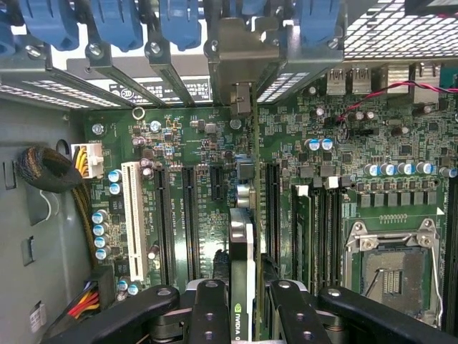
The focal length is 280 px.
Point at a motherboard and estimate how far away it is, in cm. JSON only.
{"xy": [352, 195], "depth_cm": 21.5}
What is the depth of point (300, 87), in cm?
14.8
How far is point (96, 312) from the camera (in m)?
0.192
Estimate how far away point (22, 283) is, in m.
0.147
